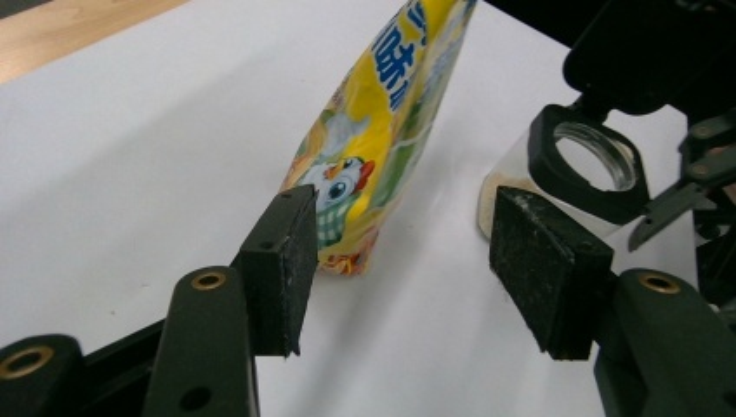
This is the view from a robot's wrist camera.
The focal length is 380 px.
depth to point column 596, row 44 (centimetres): 23.4
point column 242, row 61 behind point column 165, row 304 (depth) (centimetres): 11.5
point column 427, row 235 distance from viewpoint (centimetres): 26.7
